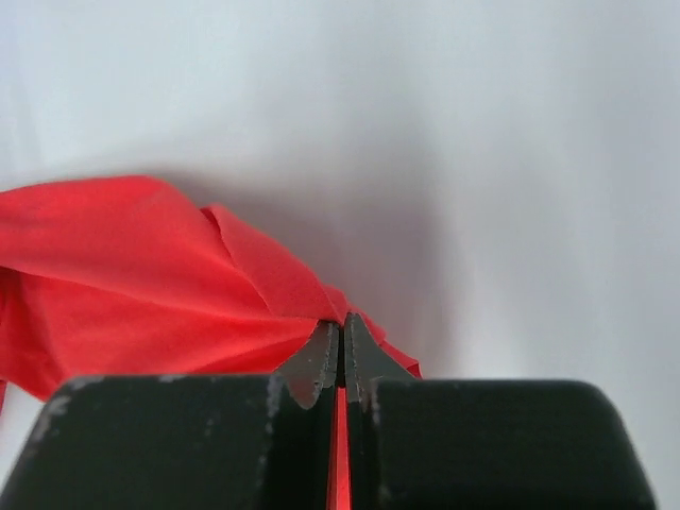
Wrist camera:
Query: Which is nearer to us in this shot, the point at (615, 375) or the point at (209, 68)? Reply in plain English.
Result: That's the point at (615, 375).
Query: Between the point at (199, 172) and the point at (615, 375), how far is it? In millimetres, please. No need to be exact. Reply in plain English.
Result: I get 303 mm.
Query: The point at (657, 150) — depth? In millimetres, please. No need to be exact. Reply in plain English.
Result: It's about 210 mm away.
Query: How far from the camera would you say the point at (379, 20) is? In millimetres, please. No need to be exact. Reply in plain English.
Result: I'd estimate 247 mm.
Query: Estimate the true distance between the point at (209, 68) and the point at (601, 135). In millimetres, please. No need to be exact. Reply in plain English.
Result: 254 mm
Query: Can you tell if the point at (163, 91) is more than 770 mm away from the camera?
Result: no
